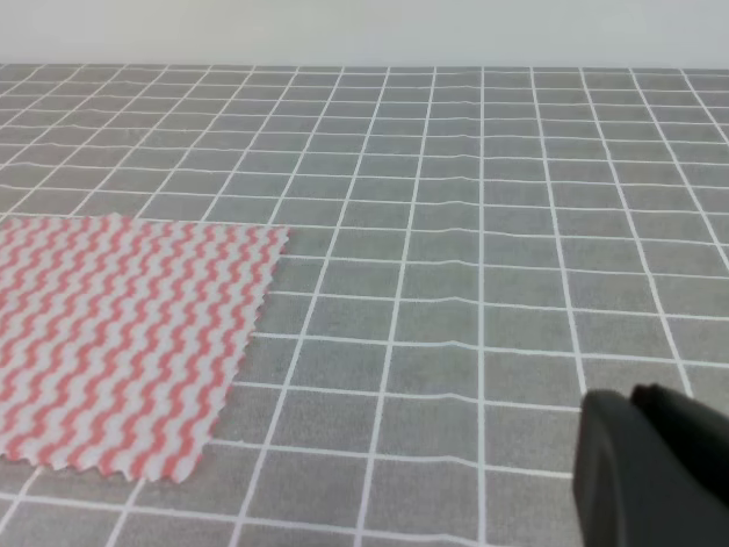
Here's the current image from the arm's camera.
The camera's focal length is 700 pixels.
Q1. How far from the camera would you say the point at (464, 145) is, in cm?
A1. About 56.8 cm.

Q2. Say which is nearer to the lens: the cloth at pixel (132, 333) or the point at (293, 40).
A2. The cloth at pixel (132, 333).

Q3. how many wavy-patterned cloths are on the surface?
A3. There is one wavy-patterned cloth.

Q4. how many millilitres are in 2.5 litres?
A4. 2.5 litres is 2500 millilitres.

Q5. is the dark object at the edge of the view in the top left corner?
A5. No, the dark object is in the bottom right corner.

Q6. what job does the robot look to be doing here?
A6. Possibly handling or folding a cloth.

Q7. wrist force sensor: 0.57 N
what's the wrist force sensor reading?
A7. The wrist force sensor reads 0.57 N.

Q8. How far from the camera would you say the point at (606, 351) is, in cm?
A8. About 35.7 cm.

